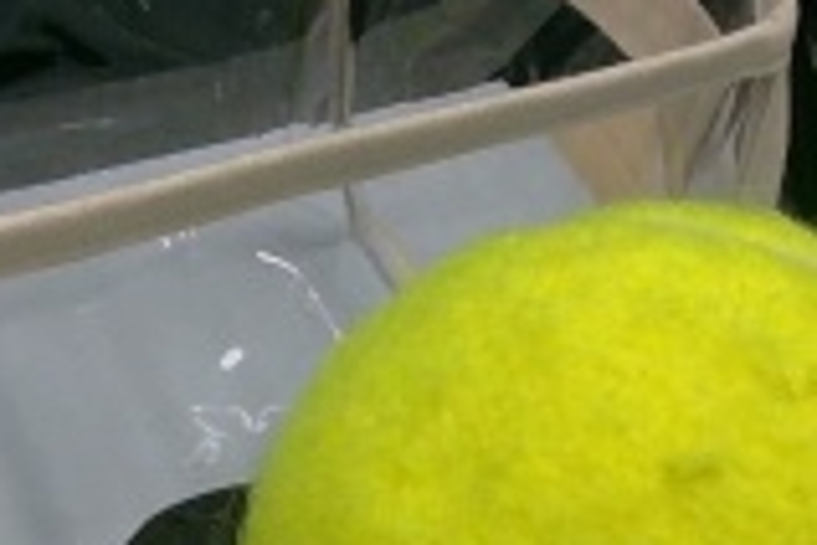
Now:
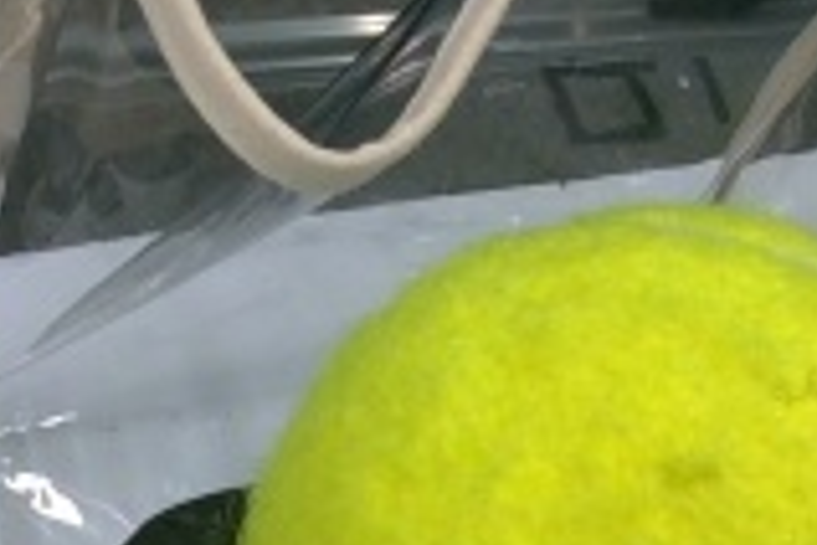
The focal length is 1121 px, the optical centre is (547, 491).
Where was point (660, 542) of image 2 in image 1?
moved
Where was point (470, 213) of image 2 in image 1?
[180, 168]
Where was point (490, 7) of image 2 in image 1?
out of view
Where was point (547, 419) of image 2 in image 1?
moved
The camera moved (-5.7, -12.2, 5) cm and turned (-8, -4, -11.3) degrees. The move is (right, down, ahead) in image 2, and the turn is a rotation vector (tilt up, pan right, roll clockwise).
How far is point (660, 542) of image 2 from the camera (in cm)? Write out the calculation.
Match in image 1: it moved, so can't triangulate
Depth ≈ 7.0 cm
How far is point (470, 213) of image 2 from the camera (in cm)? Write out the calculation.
Match in image 1: (180, 168)
Lens distortion: small
Without the rotation = (180, 168) rotated by (8, 4, 11.3) degrees = (335, -63)
Shift in y = -63 - 213 = -276 px
Pixels from centre = -63 - 491 = -554 px
Depth = (focal length * move down - pixels from centre * move ahead) / shift = (1121 * (-12.2) - (-554) * 5) / (-276) = (-13676.2 - (-2770)) / (-276) = -10906.2 / (-276) = 39.5 cm
